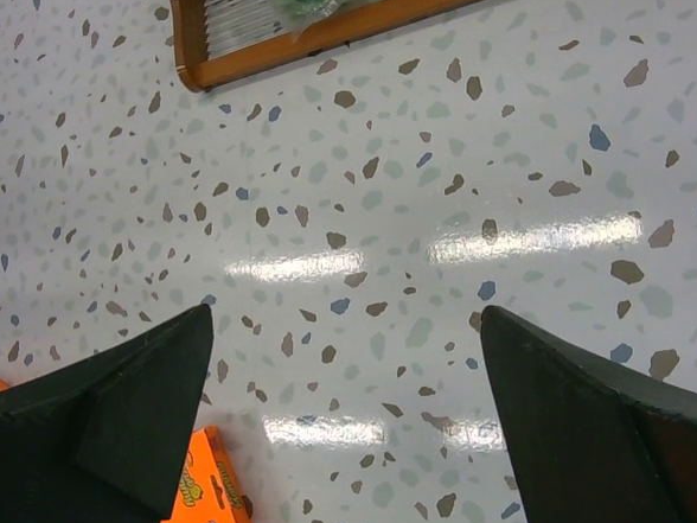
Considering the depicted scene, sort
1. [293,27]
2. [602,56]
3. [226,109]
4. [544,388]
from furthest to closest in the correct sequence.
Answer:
[226,109]
[293,27]
[602,56]
[544,388]

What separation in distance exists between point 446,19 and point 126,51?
1.166ft

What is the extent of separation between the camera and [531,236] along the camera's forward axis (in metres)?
0.350

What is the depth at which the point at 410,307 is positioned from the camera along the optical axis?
0.376 meters

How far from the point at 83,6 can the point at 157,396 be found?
617mm

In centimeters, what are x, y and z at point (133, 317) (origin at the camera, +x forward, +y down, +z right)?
(47.3, 5.7, -21.9)

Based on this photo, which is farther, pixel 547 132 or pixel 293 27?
pixel 293 27

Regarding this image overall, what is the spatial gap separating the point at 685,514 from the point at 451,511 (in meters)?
0.327

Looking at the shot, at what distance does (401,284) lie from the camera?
0.381 meters

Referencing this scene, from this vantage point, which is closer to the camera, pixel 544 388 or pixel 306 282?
pixel 544 388

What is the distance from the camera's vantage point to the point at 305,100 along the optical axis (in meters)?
0.430

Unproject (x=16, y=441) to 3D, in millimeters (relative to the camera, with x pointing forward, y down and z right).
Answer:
(62, 24, -45)

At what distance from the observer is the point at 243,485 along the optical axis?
1.349 ft

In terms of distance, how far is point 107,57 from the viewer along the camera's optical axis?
52.6 cm

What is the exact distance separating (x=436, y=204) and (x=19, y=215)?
1.619 feet

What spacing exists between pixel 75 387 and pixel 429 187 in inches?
13.02

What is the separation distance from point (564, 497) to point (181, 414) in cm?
9.3

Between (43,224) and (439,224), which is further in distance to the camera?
(43,224)

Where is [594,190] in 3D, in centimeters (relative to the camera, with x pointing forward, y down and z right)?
(33.8, -5.2, 18.0)

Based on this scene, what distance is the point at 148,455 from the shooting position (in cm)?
10.3

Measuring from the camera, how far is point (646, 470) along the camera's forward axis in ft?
0.219

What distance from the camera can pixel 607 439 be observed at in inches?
3.03

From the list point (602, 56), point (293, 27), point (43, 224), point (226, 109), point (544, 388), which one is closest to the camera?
point (544, 388)
